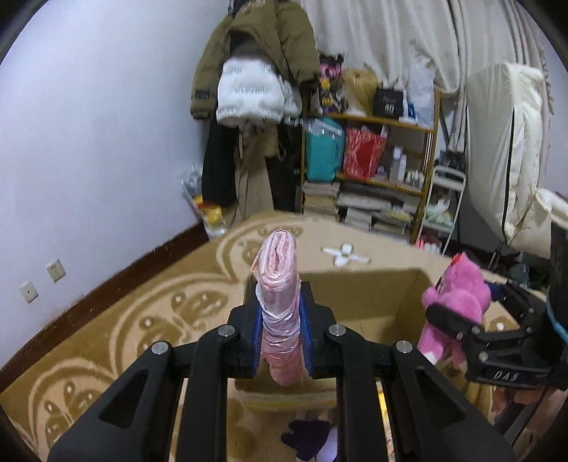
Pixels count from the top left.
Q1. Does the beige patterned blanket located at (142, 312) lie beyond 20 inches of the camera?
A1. nope

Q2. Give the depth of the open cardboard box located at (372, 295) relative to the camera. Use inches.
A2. 11.2 inches or so.

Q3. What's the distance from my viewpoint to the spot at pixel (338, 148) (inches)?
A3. About 39.9 inches.

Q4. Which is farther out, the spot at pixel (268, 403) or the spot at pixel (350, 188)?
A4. The spot at pixel (350, 188) is more distant.

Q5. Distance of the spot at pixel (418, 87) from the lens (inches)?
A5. The spot at pixel (418, 87) sits about 28.5 inches away.

